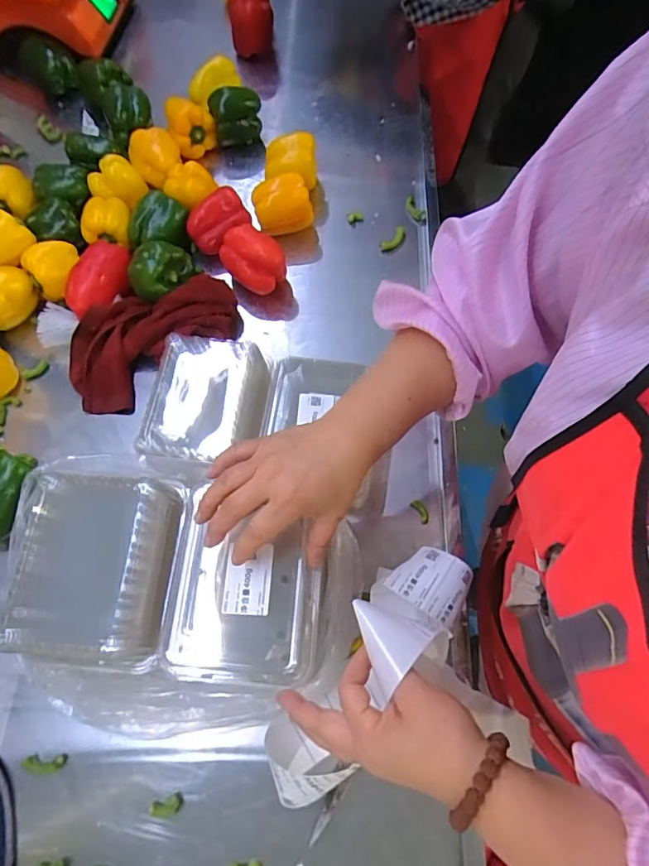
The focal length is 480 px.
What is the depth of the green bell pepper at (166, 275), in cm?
66.0
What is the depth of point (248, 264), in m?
0.652
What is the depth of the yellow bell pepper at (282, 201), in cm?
72.9
